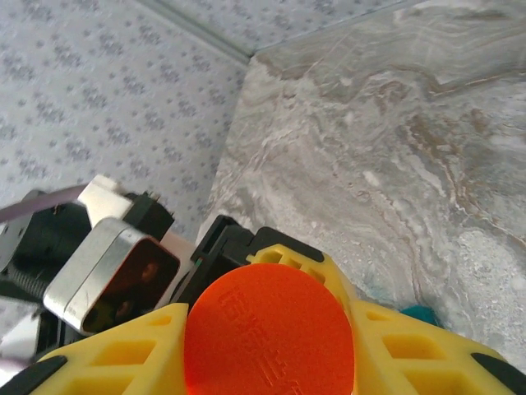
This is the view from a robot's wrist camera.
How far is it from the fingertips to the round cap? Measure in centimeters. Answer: 1.0 centimeters
